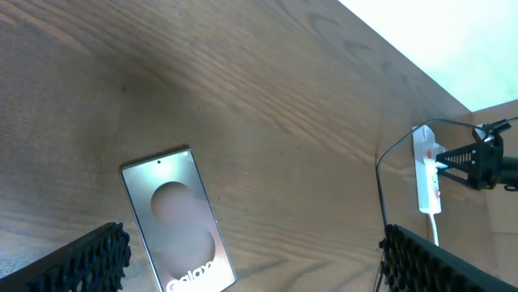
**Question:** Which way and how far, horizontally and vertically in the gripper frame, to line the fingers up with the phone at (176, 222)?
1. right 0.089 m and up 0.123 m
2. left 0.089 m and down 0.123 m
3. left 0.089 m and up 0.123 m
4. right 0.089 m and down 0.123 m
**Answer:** 2. left 0.089 m and down 0.123 m

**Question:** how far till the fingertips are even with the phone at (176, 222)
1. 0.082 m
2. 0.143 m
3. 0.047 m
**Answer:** 2. 0.143 m

